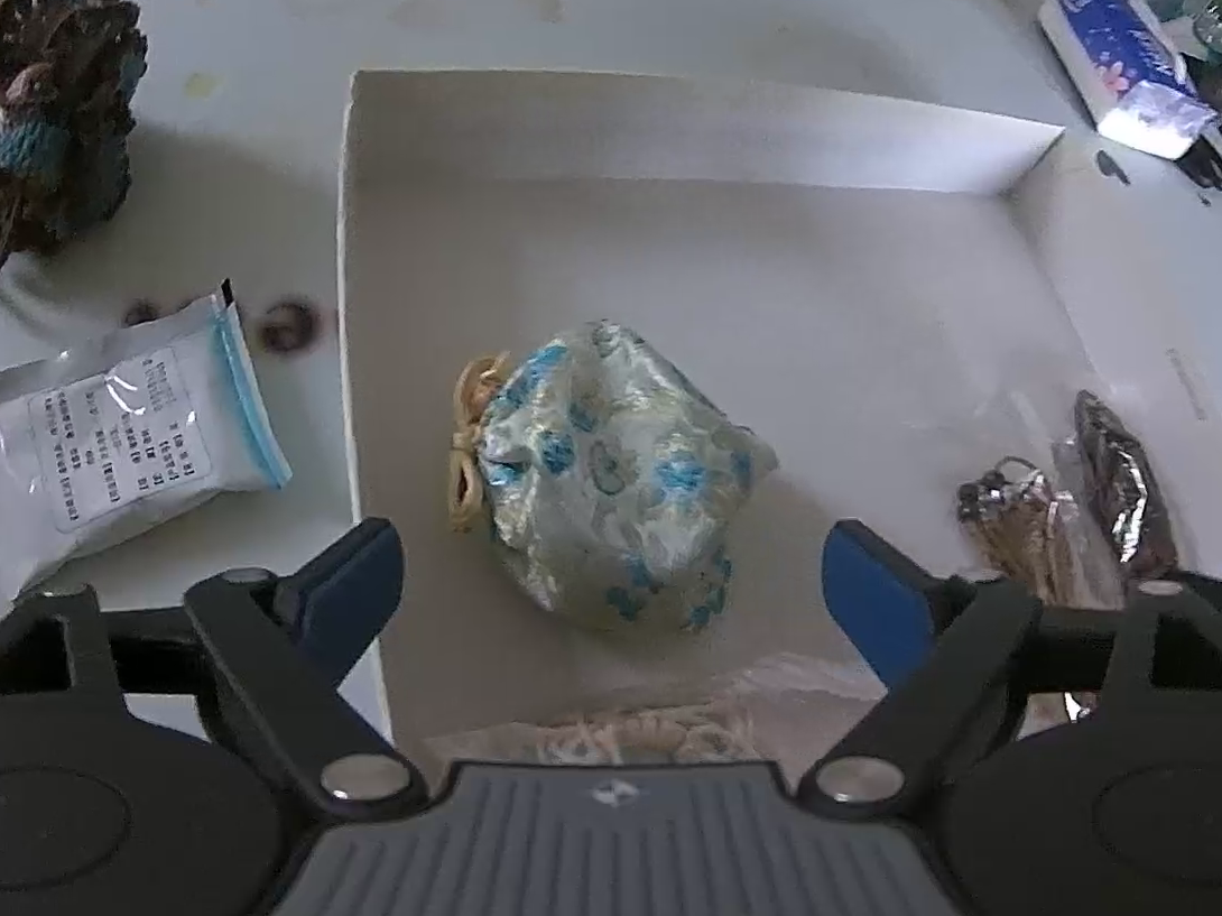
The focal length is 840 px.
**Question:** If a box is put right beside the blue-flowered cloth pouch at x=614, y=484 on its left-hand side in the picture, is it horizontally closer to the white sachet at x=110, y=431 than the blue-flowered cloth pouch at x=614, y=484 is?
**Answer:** yes

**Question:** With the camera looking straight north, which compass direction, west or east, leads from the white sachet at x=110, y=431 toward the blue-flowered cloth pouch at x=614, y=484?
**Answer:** east

